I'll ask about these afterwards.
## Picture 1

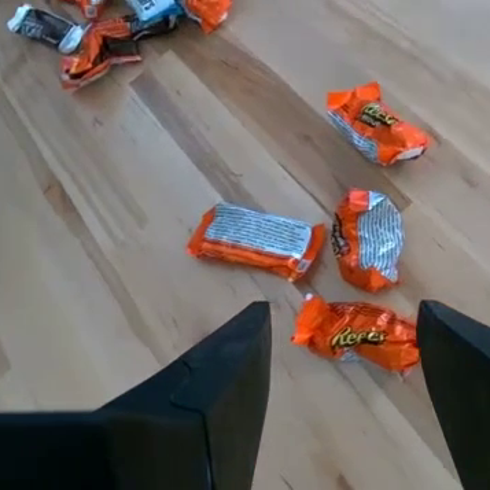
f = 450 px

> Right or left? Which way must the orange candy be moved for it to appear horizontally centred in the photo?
left
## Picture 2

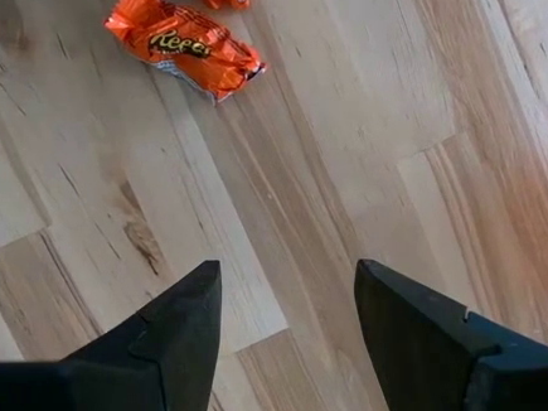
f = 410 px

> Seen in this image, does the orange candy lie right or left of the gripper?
left
